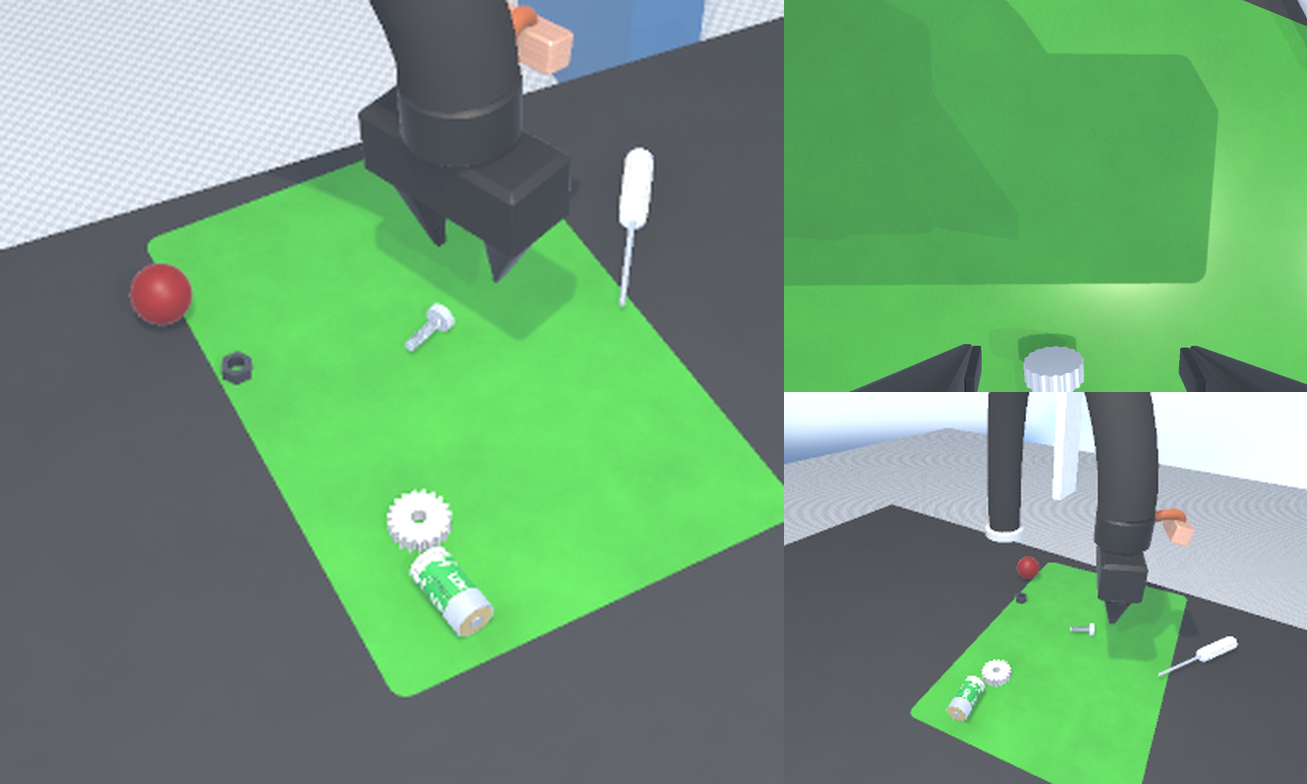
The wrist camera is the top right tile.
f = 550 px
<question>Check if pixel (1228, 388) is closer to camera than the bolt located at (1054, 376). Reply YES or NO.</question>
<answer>YES</answer>
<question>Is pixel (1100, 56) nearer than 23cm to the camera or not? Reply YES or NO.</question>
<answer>YES</answer>
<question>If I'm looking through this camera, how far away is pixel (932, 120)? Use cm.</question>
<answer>Maybe 16.9cm.</answer>
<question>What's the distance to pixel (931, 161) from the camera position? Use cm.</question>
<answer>Roughly 17.2cm.</answer>
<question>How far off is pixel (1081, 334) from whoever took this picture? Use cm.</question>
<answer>Depth: 18.6cm.</answer>
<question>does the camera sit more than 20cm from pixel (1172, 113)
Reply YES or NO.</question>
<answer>NO</answer>
